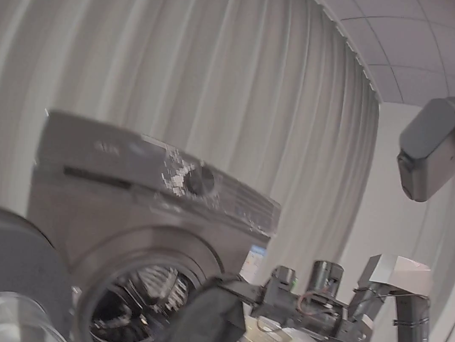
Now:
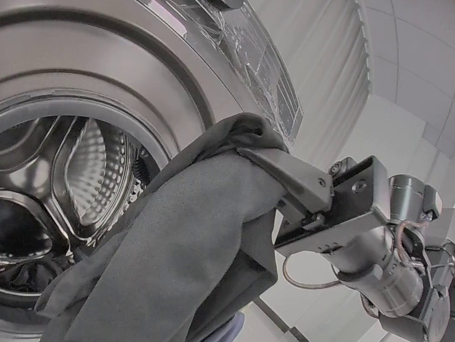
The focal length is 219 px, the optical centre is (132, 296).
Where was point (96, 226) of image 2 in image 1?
[159, 298]
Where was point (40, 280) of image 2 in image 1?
[128, 336]
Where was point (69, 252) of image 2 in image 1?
[141, 316]
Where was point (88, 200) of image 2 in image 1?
[153, 281]
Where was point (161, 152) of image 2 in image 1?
[188, 270]
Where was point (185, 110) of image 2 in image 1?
[196, 247]
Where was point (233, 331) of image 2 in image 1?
out of view
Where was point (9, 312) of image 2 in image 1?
out of view
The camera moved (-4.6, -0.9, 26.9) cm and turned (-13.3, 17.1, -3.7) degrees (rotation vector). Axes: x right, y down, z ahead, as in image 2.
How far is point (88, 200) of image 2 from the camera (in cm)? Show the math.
Same point in image 1: (153, 281)
Lens distortion: too large to triangulate
Depth by eye ≈ 53.4 cm
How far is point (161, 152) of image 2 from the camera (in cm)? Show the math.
Same point in image 1: (188, 270)
Lens distortion: too large to triangulate
Depth by eye ≈ 22.0 cm
